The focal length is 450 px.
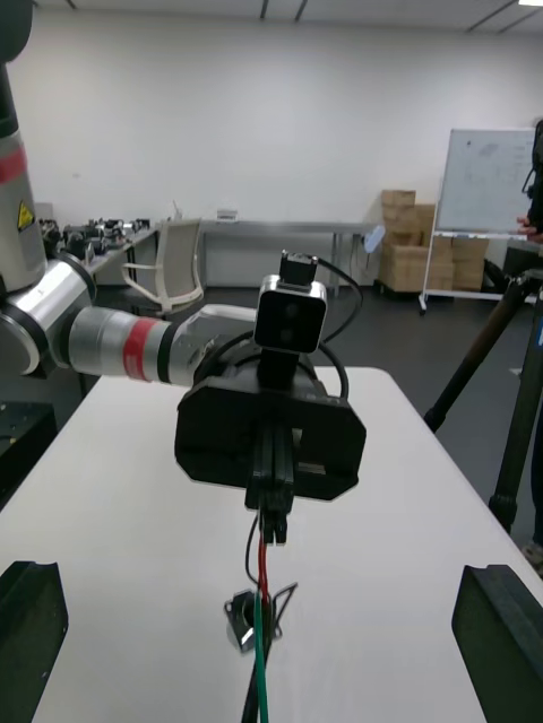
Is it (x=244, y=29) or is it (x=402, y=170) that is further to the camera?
(x=402, y=170)

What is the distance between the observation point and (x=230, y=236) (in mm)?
5072

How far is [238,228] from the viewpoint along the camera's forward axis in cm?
494.0

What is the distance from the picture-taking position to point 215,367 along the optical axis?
36.7cm

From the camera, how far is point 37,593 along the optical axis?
8.6cm

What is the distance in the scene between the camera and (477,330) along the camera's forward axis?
160.22 inches

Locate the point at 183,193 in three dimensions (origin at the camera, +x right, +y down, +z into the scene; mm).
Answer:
(-879, -1830, 4790)

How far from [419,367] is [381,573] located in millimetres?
2865

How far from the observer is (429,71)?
4558 mm

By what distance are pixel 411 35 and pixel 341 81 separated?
2.706ft

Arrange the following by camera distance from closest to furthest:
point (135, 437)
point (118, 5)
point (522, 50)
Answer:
point (135, 437), point (118, 5), point (522, 50)

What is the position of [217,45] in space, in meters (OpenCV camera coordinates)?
(-0.473, -3.164, 4.380)

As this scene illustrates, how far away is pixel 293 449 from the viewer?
0.263m

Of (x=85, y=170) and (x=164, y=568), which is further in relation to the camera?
(x=85, y=170)

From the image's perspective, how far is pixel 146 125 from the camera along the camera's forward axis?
4552mm

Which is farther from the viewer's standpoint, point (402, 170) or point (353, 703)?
point (402, 170)

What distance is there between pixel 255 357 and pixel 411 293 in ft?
16.752

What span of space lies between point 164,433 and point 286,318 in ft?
2.089

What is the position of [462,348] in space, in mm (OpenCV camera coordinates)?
(1601, -116, 3606)

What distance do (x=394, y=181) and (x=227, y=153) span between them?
1839 millimetres

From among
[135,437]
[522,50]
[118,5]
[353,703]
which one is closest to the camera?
[353,703]

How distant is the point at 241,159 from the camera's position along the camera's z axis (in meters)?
4.716

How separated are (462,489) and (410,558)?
0.640ft
